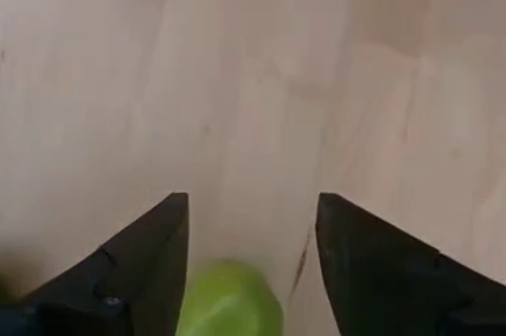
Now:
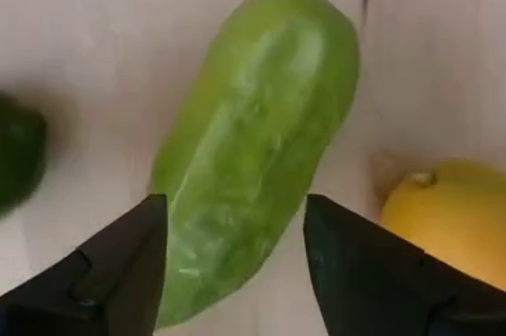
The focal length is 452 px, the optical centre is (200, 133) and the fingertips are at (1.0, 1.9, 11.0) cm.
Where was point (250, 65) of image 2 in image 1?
[199, 325]
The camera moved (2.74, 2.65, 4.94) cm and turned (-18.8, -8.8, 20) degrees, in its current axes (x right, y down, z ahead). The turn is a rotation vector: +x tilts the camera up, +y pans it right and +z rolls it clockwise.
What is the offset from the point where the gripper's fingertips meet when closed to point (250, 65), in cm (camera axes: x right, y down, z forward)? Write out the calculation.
Same point in image 1: (199, 325)
Lens distortion: small
Corrected for the turn = (199, 325) rotated by (18.8, 8.8, -20) degrees = (303, 149)
Disparity in y = 149 − 65 = 84 px
Pixels from centre = 149 − 133 = 16 px
Depth = (focal length × move down − pixels from centre × move ahead) / disparity = (452 × 2.65 − 16 × 4.94) / 84 = (1197.8 − 79.04) / 84 = 1118.76 / 84 = 13.3 cm
Right of the camera = (x − centre x) × depth / focal length = (250 − 200) × 13.3 / 452 = 1.5 cm
Down from the camera = (y − centre y) × depth / focal length = (65 − 133) × 13.3 / 452 = -2.0 cm
From the fingertips = (right, down, depth) − fingertips = (1.5, -2.0, 13.3) − (1.0, 1.9, 11.0) = (0.5, -3.9, 2.3) cm
Between the fingers? no
